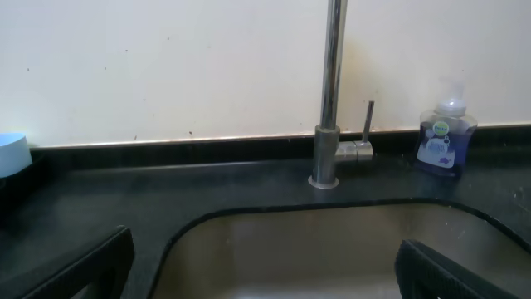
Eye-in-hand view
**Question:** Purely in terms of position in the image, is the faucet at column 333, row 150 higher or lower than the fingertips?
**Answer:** higher

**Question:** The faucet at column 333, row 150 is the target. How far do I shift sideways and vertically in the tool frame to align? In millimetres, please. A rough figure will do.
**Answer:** 96 right and 111 down

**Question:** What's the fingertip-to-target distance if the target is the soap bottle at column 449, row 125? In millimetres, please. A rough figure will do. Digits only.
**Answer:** 442

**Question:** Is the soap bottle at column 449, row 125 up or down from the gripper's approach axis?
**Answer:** down

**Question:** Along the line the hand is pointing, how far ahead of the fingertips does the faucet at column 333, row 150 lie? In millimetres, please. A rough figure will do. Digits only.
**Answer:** 286

